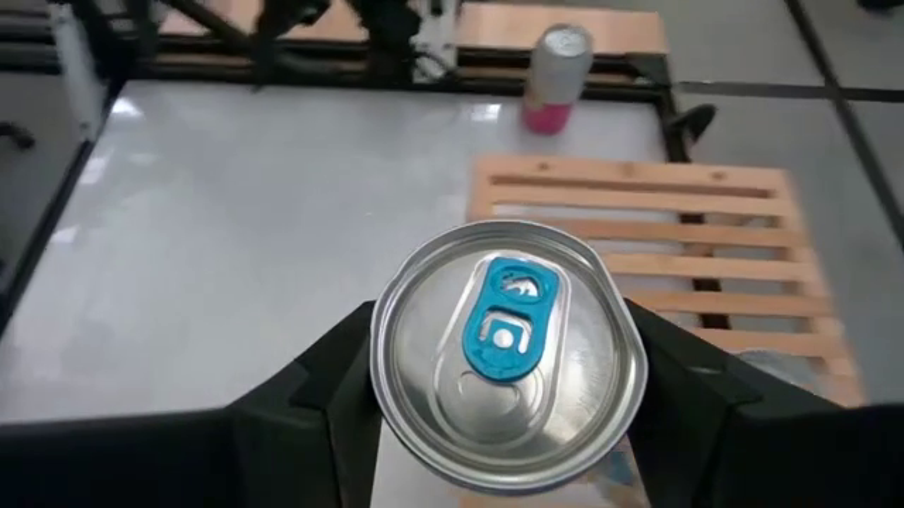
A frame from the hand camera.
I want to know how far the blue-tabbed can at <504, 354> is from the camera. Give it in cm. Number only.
8.6

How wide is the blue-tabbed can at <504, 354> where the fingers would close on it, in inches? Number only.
2.0

